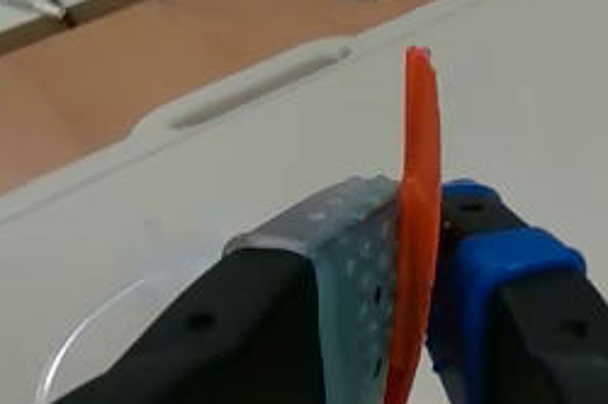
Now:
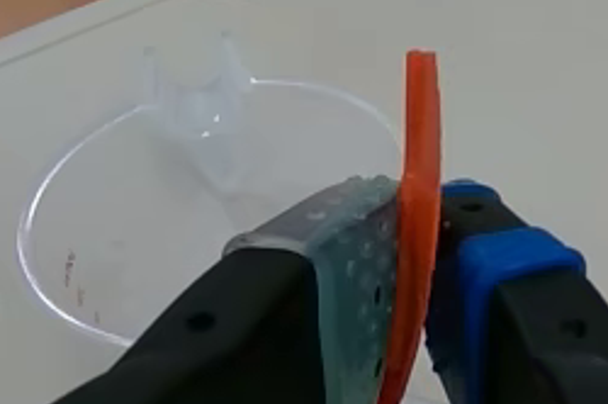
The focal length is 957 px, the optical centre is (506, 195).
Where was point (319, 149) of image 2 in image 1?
hidden
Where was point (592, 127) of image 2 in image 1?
hidden
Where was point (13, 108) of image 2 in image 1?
[25, 259]
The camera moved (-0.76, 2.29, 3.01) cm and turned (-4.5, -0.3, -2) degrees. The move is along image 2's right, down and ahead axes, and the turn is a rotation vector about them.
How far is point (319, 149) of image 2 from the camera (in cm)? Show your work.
Same point in image 1: hidden, so can't triangulate
Depth ≈ 37.0 cm
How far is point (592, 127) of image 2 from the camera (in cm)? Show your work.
Same point in image 1: hidden, so can't triangulate
Depth ≈ 38.3 cm
